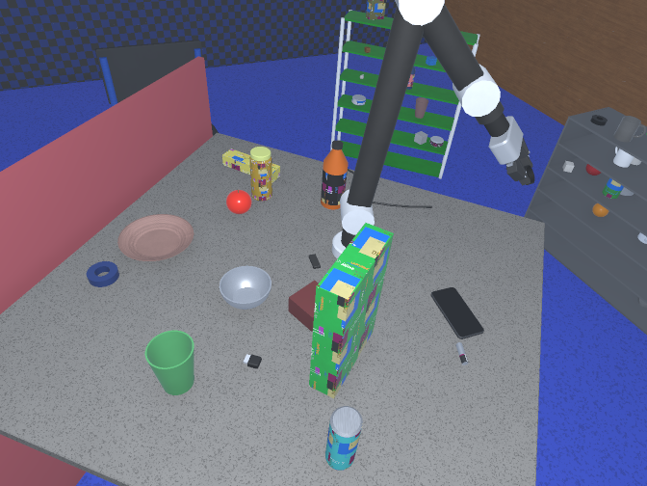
Of the two, the can at [343, 437] and the bowl at [245, 286], which one is farther back?

bowl

The plate at [155, 237] vs the surface at [293, 313], which is nearer the lens?

surface at [293, 313]

nearer the camera? the box at [348, 308] or the surface at [624, 406]

box at [348, 308]

dist the can at [343, 437] to the surface at [624, 406]? (in m) Number only.

1.6

Camera distance of the surface at [132, 244]? (in m) Number only.

1.2

I'm wondering how far the plate at [155, 237] is from the bowl at [245, 286]. (in m) Number only.

0.3

Can you tell how far the surface at [609, 149] is from the camera? (in m) Number only.

2.2

